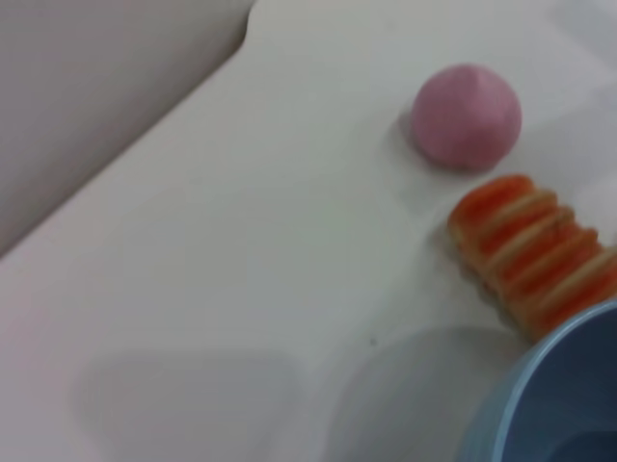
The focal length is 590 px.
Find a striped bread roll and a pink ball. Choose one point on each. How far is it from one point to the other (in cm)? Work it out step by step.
Striped bread roll: at (536, 252), depth: about 29.4 cm
Pink ball: at (467, 116), depth: about 33.7 cm
Difference across the image: about 7.9 cm
Depth difference = 33.7 - 29.4 = 4.3 cm
Distance = sqrt(difference across the image^2 + depth difference^2) = sqrt(7.9^2 + 4.3^2) = 9.0 cm
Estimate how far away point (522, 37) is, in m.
0.430
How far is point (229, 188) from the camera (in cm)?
35.9
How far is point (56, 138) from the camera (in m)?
0.356
